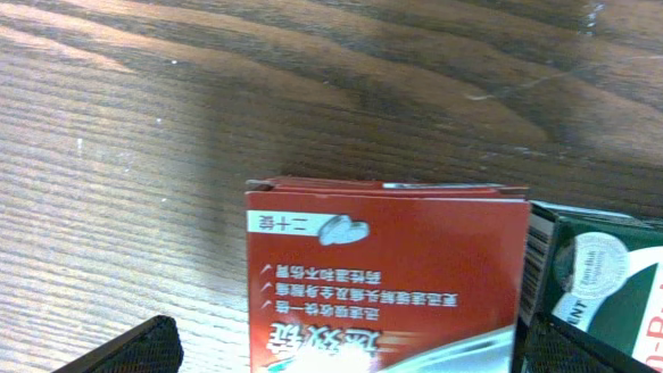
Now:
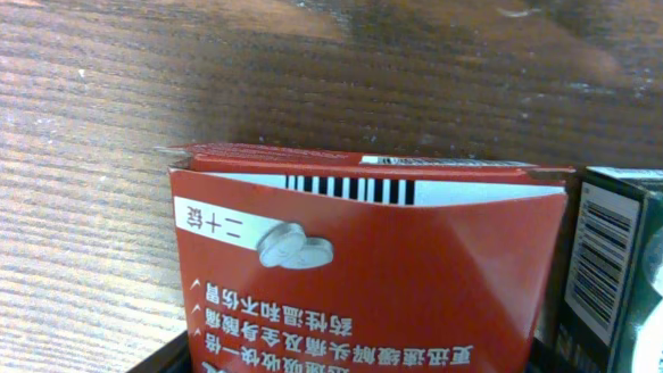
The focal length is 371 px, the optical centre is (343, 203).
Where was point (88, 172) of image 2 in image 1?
[153, 194]
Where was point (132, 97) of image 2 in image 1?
[195, 140]
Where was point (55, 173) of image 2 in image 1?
[127, 194]
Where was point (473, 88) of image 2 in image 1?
[446, 146]
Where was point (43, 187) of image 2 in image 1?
[116, 204]
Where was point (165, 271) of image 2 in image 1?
[204, 274]
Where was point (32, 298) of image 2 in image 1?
[92, 293]
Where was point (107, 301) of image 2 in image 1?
[154, 298]
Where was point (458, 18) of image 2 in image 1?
[436, 98]
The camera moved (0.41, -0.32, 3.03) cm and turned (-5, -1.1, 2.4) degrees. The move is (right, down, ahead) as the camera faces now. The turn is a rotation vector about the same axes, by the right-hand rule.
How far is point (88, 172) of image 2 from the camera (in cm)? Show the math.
In image 1: (153, 194)
Lens distortion: small
Corrected for the turn = (153, 194) rotated by (5, 1.1, -2.4) degrees = (160, 170)
Parallax in x = 160 − 88 = 72 px
Pixels from centre = 160 − 343 = -183 px
Depth = (focal length × move right − pixels from centre × move ahead) / parallax = (371 × 0.41 − (-183) × 3.03) / 72 = (152.11 − (-554.49)) / 72 = 706.6 / 72 = 9.8 cm
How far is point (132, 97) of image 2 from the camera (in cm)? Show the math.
In image 1: (195, 140)
Lens distortion: small
Corrected for the turn = (195, 140) rotated by (5, 1.1, -2.4) degrees = (197, 113)
Parallax in x = 197 − 132 = 65 px
Pixels from centre = 197 − 343 = -146 px
Depth = (focal length × move right − pixels from centre × move ahead) / parallax = (371 × 0.41 − (-146) × 3.03) / 65 = (152.11 − (-442.38)) / 65 = 594.49 / 65 = 9.1 cm
